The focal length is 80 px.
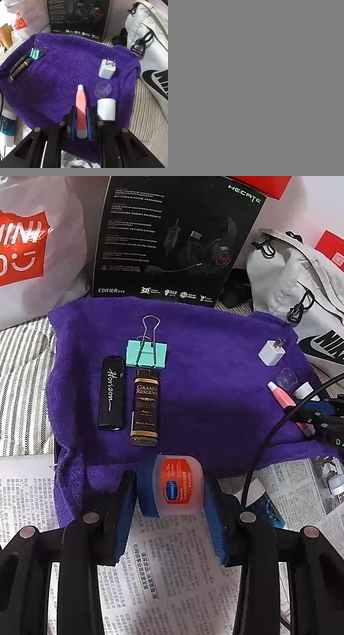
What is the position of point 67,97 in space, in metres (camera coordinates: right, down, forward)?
(-0.028, 0.024, 0.136)

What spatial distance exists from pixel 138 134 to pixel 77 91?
15.2 cm

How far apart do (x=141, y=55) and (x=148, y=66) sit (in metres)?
0.026

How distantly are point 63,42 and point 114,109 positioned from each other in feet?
0.672

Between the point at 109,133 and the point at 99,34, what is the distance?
254 mm

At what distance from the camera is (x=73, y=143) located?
92mm

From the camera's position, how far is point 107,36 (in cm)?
26.9

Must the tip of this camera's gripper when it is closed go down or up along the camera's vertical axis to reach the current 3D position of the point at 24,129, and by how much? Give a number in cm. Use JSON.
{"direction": "down", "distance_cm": 4.3}

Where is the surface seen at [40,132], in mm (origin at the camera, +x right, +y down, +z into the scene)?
(-41, 46, 57)

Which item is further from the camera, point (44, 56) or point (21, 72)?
point (44, 56)

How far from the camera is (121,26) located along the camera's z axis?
0.221m

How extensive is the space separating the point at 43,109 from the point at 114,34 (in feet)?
1.142

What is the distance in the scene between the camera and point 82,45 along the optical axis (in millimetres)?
182

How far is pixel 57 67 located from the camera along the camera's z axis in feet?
0.552

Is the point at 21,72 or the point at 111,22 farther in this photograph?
the point at 111,22

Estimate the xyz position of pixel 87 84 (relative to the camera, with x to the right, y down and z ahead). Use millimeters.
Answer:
(6, 1, 151)

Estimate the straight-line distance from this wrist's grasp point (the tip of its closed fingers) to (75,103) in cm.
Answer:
1.5

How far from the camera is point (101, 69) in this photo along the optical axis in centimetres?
14.4

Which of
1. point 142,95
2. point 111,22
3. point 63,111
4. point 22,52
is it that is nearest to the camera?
point 63,111

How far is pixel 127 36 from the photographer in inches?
8.39

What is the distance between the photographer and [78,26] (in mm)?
212

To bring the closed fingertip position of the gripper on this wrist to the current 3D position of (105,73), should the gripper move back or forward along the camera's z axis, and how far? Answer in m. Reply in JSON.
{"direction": "forward", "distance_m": 0.021}

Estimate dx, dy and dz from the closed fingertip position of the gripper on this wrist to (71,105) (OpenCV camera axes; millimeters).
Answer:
(-17, -7, 2)

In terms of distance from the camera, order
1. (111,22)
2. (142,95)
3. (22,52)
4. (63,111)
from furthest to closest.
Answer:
(111,22)
(22,52)
(142,95)
(63,111)

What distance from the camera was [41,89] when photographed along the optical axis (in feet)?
0.460

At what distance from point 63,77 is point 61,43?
113mm
